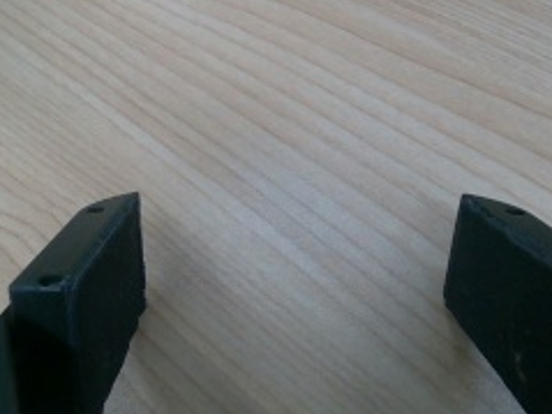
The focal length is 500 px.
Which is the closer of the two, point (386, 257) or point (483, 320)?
point (483, 320)

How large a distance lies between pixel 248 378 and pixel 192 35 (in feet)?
0.329

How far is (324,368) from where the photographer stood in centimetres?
10.2

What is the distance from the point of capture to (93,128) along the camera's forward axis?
0.132m

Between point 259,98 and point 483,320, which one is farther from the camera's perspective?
point 259,98

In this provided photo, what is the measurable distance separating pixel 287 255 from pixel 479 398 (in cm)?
4.8

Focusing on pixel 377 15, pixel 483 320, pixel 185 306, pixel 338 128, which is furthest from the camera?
pixel 377 15

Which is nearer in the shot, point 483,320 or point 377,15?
point 483,320

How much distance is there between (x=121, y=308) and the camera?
3.25 inches

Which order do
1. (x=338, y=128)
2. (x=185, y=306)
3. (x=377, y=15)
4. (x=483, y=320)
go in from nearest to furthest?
1. (x=483, y=320)
2. (x=185, y=306)
3. (x=338, y=128)
4. (x=377, y=15)

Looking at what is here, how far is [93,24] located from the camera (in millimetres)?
152

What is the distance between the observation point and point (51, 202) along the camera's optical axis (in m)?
0.120

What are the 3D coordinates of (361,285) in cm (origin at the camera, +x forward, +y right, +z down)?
(11.1, 1.8, 1.7)

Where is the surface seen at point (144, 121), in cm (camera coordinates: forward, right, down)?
(13.3, -3.5, -2.3)

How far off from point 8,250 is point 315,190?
7.4cm

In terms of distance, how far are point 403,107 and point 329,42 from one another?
0.100 feet

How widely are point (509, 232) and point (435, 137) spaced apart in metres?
0.056

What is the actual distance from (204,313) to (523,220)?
0.064 m

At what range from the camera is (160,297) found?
0.356 ft

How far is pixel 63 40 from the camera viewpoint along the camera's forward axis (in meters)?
0.148

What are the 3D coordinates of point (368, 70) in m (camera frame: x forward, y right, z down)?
(0.142, 0.026, -0.038)

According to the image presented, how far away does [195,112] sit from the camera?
0.135 meters

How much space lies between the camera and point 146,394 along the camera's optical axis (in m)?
0.099
